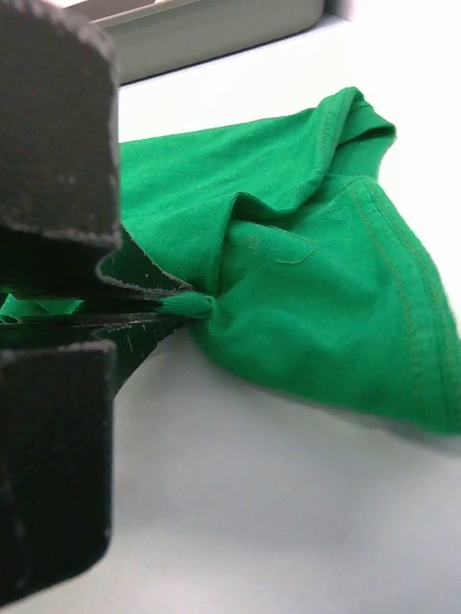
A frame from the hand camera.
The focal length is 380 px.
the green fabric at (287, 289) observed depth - 5.6 inches
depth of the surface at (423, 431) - 4.7 inches
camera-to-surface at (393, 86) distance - 11.2 inches
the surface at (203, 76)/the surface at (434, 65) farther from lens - the surface at (203, 76)
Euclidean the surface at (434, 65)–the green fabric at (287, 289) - 10.9 inches
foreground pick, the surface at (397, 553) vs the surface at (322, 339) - the surface at (397, 553)
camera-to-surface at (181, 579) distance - 4.1 inches
